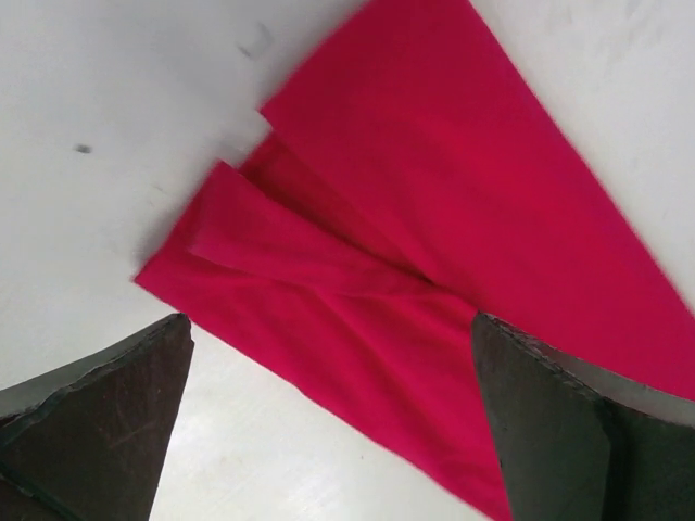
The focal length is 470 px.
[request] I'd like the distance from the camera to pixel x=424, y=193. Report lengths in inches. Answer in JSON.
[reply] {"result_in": 9.6}
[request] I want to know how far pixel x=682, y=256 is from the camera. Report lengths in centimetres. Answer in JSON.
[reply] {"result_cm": 29.9}
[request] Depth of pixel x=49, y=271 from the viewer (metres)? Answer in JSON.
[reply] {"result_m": 0.235}
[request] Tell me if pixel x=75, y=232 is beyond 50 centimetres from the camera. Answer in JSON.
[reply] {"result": false}
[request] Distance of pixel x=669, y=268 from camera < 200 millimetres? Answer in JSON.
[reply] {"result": false}
